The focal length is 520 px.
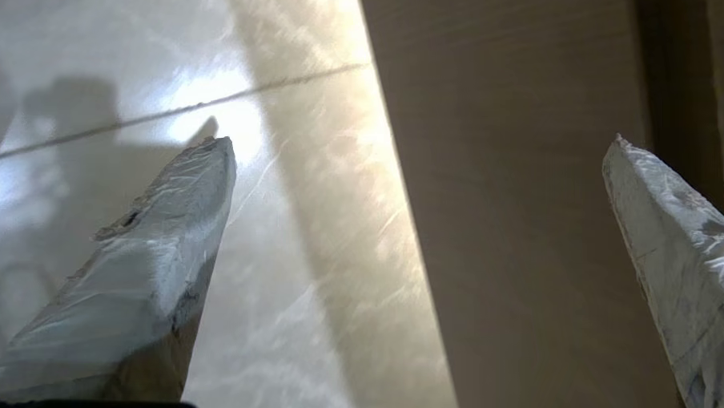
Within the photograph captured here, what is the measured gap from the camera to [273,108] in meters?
0.604

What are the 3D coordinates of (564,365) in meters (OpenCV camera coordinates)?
(0.127, 0.101, 0.319)

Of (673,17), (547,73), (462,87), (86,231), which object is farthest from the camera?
(86,231)

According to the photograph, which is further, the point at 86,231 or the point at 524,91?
the point at 86,231

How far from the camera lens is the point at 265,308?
632mm

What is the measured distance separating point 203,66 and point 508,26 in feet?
1.321

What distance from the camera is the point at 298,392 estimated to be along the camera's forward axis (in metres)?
0.663

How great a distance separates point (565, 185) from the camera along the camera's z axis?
0.265 meters

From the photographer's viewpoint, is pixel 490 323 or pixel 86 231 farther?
pixel 86 231

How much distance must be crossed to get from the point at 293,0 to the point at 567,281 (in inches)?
18.16

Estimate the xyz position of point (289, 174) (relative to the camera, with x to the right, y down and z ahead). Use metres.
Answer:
(-0.086, -0.035, 0.620)

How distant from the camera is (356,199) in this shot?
2.147 feet

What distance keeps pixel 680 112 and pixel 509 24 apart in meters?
0.102

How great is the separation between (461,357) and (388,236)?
0.818ft

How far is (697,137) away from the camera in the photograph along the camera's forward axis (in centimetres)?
19.1

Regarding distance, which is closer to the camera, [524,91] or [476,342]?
[524,91]

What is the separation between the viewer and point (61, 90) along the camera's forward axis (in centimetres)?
52.7

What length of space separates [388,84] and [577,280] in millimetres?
218

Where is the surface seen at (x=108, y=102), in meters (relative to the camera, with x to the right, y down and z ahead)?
(-0.265, -0.107, 0.543)

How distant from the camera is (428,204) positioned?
41.6 cm

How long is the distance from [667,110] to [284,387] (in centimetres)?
57.2

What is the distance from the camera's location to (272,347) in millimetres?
642

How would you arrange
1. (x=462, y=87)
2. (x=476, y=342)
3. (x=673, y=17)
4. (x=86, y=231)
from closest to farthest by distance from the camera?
(x=673, y=17) < (x=462, y=87) < (x=476, y=342) < (x=86, y=231)
